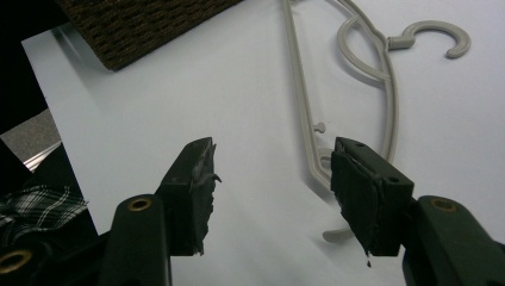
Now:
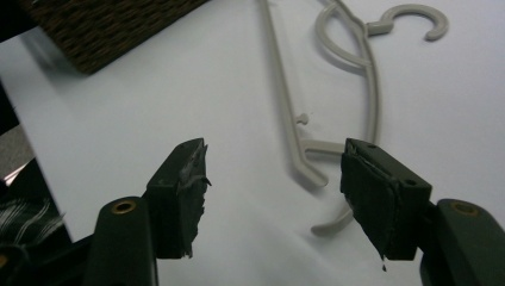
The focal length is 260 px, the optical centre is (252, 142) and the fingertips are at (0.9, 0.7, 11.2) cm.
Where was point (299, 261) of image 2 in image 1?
[309, 264]
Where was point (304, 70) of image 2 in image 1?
[323, 80]
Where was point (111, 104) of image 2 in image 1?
[135, 100]
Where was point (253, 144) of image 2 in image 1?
[270, 149]
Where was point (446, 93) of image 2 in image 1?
[463, 111]
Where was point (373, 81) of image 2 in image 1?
[391, 94]
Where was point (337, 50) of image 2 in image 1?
[357, 62]
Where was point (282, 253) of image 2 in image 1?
[293, 255]
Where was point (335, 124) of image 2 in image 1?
[351, 134]
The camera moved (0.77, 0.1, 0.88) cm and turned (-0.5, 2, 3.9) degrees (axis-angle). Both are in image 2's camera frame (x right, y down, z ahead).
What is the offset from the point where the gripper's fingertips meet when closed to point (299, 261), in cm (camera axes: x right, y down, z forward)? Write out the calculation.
In image 1: (309, 264)
Lens distortion: small
Without the rotation = (309, 264) rotated by (0.5, -2, -3.9) degrees = (307, 257)
Disparity in x = 307 − 299 = 8 px, too small to triangulate
Depth by eye ≈ 17.0 cm
Right of the camera = (x − centre x) × depth / focal length = (299 − 252) × 17.0 / 260 = 3.1 cm
Down from the camera = (y − centre y) × depth / focal length = (261 − 142) × 17.0 / 260 = 7.8 cm
From the fingertips = (right, down, depth) − fingertips = (3.1, 7.8, 17.0) − (0.9, 0.7, 11.2) = (2.2, 7.1, 5.8) cm
Between the fingers? no
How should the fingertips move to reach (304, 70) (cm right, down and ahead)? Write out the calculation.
In image 1: (323, 80)
Lens distortion: small
Without the rotation = (323, 80) rotated by (0.5, -2, -3.9) degrees = (309, 74)
Disparity in x = 309 − 304 = 5 px, too small to triangulate
Depth by eye ≈ 27.1 cm
Right of the camera = (x − centre x) × depth / focal length = (304 − 252) × 27.1 / 260 = 5.4 cm
Down from the camera = (y − centre y) × depth / focal length = (70 − 142) × 27.1 / 260 = -7.5 cm
From the fingertips = (right, down, depth) − fingertips = (5.4, -7.5, 27.1) − (0.9, 0.7, 11.2) = (4.5, -8.2, 15.9) cm
Between the fingers? no
